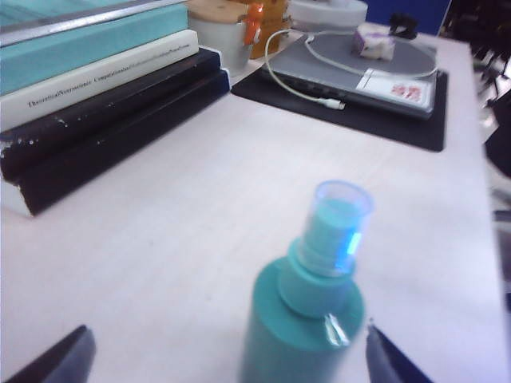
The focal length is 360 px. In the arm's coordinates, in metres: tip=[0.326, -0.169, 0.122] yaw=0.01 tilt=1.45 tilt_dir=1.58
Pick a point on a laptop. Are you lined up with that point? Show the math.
Laptop: at (398, 95)
Spot straight below the gripper: below the picture
Gap right in the picture ~ 0.170 m
Gap up in the picture ~ 0.370 m
Picture right, in the arm's axes = (cos(yaw), sin(yaw)) = (cos(0.01), sin(0.01)) = (1.000, 0.010)
Picture up, in the arm's axes = (-sin(yaw), cos(yaw)) = (-0.010, 1.000)
Move = gap right * picture right + gap up * picture up = 0.170 * (1.000, 0.010) + 0.370 * (-0.010, 1.000) = (0.166, 0.372) m
New position = tip + move = (0.326, -0.169) + (0.166, 0.372) = (0.492, 0.203) m
Length of the move = sqrt(0.166**2 + 0.372**2) = 0.407 m
Lined up (within 0.02 m)? 0.407 >= 0.02, so no
